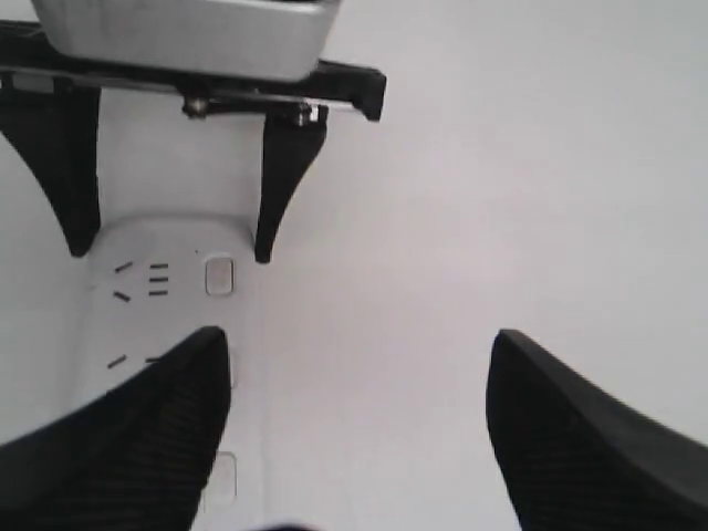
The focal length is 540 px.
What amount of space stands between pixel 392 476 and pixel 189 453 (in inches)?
6.28

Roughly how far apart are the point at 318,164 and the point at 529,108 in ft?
0.444

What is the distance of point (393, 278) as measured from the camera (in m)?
0.274

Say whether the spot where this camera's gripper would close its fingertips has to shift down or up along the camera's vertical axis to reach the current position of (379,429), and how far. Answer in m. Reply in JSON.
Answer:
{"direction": "down", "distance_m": 0.050}

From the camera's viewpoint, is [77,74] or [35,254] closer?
[77,74]

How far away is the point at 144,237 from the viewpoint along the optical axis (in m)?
0.244

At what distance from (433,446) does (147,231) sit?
159 millimetres

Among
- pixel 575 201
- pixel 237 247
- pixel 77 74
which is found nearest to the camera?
pixel 77 74

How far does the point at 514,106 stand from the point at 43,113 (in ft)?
0.821

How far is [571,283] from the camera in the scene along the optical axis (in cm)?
28.4

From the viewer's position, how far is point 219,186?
0.933 feet

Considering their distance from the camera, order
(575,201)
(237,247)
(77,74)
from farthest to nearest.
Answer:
(575,201) > (237,247) > (77,74)

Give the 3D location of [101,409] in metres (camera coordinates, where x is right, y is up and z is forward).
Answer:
(-0.037, -0.025, 0.080)

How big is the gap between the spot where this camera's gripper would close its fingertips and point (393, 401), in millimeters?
135

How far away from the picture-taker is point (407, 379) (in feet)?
0.831

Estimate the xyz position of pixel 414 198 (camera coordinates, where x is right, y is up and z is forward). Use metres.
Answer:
(0.033, 0.023, 0.295)

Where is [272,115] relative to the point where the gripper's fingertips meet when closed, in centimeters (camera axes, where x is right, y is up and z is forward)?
(-3.3, 8.2, 9.2)

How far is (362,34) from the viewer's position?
0.342 metres

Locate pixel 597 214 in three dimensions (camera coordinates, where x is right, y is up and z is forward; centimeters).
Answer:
(13.6, 1.5, 30.4)

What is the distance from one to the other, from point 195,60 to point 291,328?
0.153 meters

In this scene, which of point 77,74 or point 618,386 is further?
point 618,386

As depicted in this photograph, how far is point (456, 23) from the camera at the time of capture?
1.165 ft

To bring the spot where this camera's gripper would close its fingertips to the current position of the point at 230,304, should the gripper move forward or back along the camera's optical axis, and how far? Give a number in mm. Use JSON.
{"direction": "forward", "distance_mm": 116}

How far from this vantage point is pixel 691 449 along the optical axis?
0.071 m

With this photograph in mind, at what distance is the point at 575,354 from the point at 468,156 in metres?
0.120

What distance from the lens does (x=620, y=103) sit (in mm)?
341

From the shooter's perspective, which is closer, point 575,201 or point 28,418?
point 28,418
